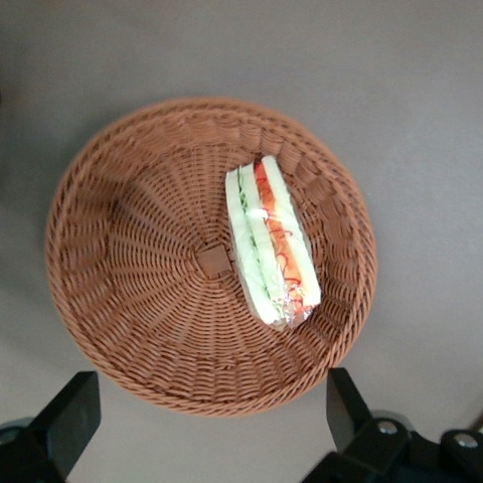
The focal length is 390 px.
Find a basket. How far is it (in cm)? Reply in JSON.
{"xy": [143, 277], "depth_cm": 39.3}
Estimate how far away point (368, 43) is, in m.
0.346
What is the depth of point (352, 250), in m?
0.339
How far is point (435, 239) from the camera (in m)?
0.384
